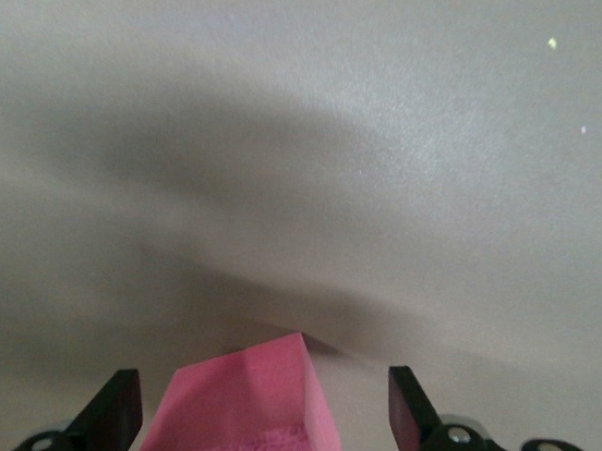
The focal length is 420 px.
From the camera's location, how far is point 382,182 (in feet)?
0.538

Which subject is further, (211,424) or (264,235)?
(264,235)

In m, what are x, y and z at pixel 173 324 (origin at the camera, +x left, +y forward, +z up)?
(0.054, 0.178, -0.042)

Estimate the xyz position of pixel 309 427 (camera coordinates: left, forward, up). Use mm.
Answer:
(-2, 127, -61)

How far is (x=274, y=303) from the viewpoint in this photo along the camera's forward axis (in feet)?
0.576

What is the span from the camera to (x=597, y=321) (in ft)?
0.585

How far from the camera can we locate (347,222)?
0.168m

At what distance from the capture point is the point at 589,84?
0.510 ft

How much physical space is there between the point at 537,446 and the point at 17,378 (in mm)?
200

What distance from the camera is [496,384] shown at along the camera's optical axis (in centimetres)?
18.5

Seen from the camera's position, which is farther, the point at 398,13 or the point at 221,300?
the point at 221,300

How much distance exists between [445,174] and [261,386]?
10.4cm

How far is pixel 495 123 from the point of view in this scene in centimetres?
15.9

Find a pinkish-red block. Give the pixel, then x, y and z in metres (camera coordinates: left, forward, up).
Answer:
(248, 418), at (0.016, 0.130, -0.060)

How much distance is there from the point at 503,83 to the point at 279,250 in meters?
0.105

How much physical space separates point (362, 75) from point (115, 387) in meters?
0.136

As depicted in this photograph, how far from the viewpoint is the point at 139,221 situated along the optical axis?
0.548 ft
